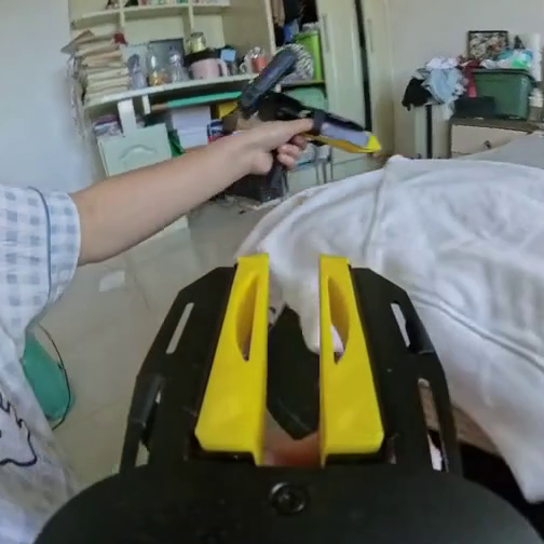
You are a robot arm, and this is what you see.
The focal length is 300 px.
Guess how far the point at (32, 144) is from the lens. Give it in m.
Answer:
Approx. 1.793 m
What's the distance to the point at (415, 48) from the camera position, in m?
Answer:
Approx. 2.107 m
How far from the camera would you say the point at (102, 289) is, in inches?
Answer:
Approx. 58.7 in
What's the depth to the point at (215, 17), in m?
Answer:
Approx. 2.038 m
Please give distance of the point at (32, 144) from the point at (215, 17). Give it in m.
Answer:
Approx. 1.802 m
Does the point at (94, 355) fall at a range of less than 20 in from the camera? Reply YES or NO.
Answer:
NO
